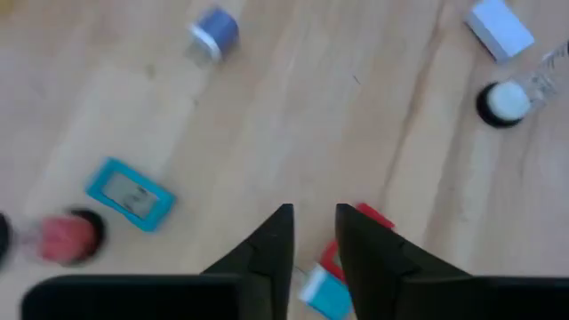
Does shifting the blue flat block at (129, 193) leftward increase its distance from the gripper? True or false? True
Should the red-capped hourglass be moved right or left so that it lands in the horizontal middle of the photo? right
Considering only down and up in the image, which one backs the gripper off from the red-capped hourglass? up
